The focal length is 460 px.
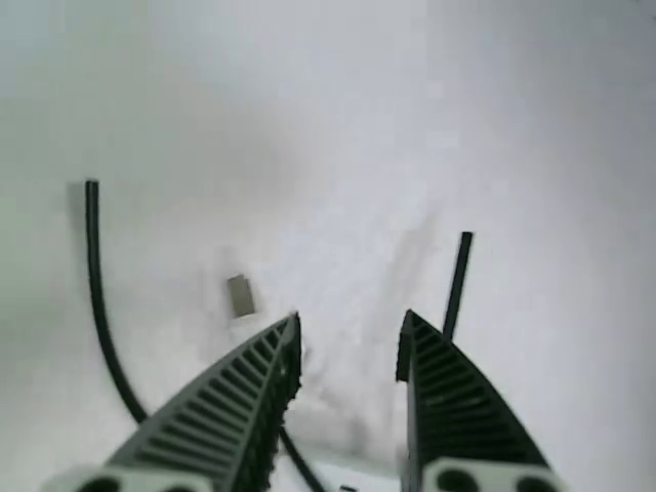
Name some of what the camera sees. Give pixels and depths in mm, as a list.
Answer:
- counter (513,123): 210 mm

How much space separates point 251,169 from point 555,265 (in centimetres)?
14.3

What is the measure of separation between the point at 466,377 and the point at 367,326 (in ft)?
0.310

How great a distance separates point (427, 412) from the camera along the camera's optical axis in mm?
89

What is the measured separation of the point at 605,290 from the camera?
0.713 ft

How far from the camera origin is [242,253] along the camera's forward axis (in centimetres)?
17.7

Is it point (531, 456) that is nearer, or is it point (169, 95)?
point (531, 456)

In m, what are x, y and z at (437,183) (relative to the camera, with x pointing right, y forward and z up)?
(0.051, 0.201, 0.025)

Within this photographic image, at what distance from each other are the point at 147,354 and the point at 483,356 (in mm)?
137

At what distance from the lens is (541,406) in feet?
0.681

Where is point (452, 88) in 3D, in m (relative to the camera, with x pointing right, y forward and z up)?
(0.058, 0.202, 0.066)

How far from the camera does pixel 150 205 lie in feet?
0.557

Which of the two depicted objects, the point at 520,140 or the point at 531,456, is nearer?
the point at 531,456

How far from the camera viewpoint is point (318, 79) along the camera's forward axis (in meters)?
0.187

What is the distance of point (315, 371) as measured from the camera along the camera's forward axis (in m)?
0.182

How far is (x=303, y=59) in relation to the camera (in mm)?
185

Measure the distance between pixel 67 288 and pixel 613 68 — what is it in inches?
9.99
